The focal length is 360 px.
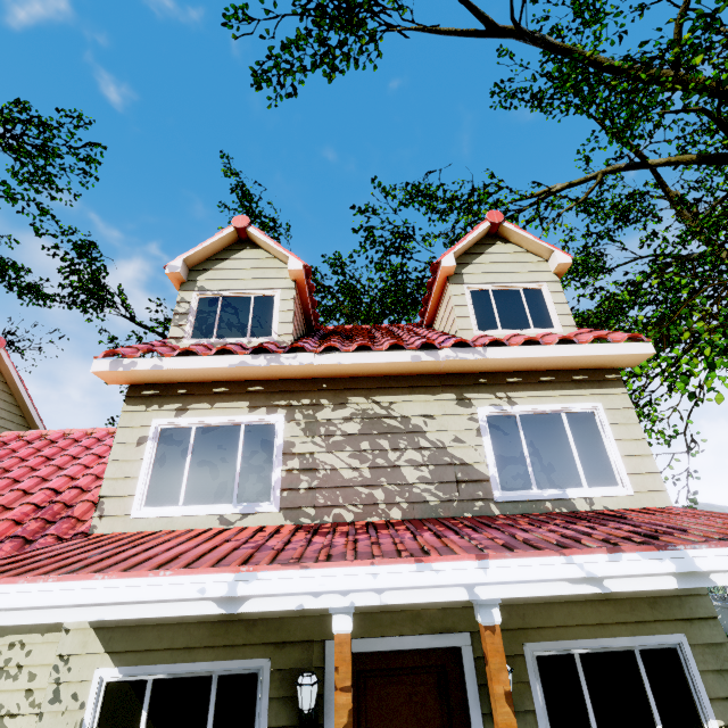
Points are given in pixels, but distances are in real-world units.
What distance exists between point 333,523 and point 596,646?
3.47 meters

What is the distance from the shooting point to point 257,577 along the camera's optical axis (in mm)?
2898

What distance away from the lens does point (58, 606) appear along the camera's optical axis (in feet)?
9.32

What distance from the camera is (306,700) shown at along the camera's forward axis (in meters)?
3.87

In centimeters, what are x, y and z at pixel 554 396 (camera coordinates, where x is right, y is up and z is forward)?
(306, -52, 585)

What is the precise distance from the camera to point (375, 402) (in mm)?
5750

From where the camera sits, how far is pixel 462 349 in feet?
18.5

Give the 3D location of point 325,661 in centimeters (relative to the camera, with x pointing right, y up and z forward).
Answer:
(-44, -347, 425)

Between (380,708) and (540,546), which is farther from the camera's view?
(380,708)

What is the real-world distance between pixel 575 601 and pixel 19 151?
1298 inches

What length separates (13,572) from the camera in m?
3.02

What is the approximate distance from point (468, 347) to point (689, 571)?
3.89 meters

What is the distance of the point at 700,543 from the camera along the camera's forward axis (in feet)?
10.0

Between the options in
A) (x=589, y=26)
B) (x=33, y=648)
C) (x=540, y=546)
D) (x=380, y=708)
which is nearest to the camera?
(x=540, y=546)

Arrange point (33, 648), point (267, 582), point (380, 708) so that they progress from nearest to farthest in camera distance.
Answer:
point (267, 582), point (380, 708), point (33, 648)

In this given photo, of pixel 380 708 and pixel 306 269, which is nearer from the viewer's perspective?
pixel 380 708

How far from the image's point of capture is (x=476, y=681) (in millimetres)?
4188

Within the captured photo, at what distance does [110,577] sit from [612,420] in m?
6.55

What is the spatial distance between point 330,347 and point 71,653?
5064 mm

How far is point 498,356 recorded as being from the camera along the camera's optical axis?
559 centimetres

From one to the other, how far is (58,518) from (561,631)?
783 cm

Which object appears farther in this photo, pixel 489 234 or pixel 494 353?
pixel 489 234

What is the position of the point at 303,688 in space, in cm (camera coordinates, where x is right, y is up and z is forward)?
(-65, -348, 390)
